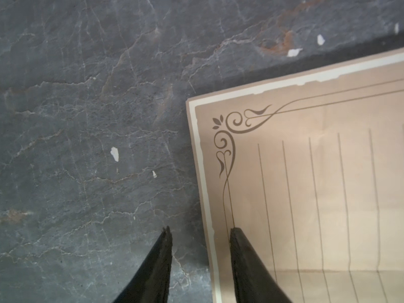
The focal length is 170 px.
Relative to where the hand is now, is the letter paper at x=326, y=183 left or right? Easy: right.
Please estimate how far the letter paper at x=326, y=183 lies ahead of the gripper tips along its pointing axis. 0.6 centimeters or so.
